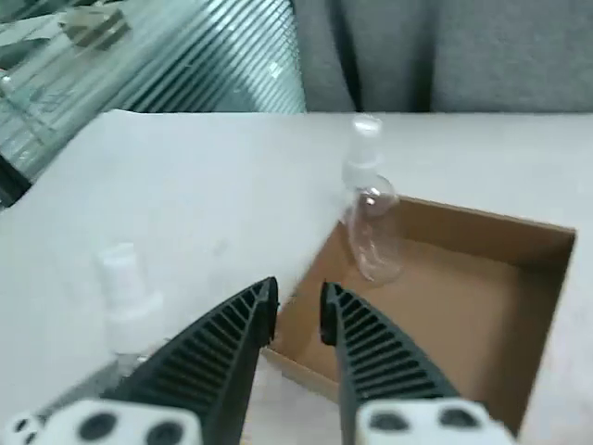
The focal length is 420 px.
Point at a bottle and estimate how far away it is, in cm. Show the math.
Position in the image: (373, 201)
Endpoints: (348, 200), (398, 198)
Size in the image = √((398 − 348)² + (200 − 198)²) = 50 px
Physical size ≈ 3.4 cm
Distance from the camera = focal length × physical size / size in the image = 420 × 3.4 / 50 = 28.6 cm
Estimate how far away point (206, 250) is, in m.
0.423
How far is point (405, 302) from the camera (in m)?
0.318
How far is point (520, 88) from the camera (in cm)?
39.5
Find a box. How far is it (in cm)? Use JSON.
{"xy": [474, 294], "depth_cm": 30.5}
